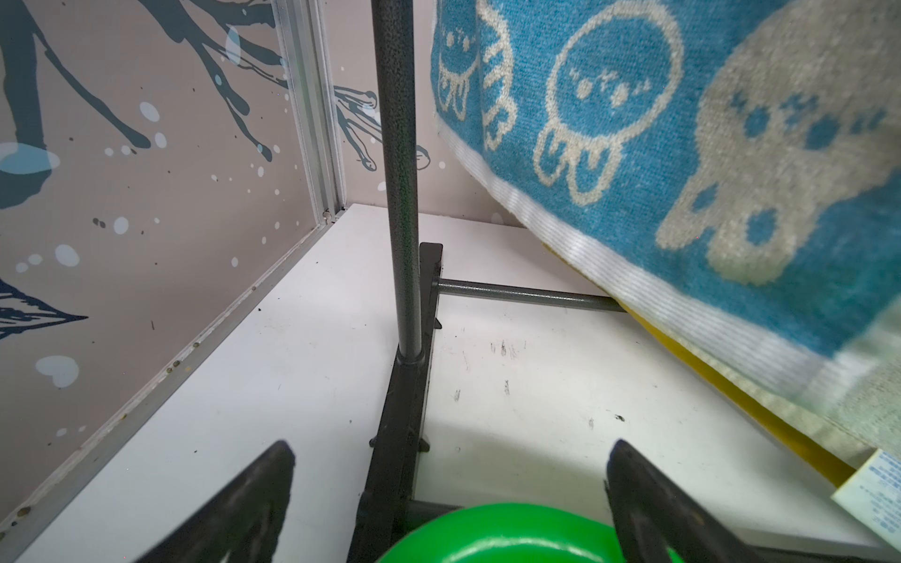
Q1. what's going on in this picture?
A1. a blue cloth with pale cartoon creatures hangs beside a dark metal stand on a white surface, with a shiny green object and two dark gripper fingers at the bottom.

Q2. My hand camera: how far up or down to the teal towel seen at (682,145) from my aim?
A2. 7.3 centimetres up

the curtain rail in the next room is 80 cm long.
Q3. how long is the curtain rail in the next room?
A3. it's 80 cm long.

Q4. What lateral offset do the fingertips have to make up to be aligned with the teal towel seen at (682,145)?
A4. 10.0 centimetres right

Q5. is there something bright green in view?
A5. yes, at the bottom

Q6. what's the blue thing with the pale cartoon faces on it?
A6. a towel-like cloth

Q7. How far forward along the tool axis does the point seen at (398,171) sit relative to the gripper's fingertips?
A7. 9.7 centimetres

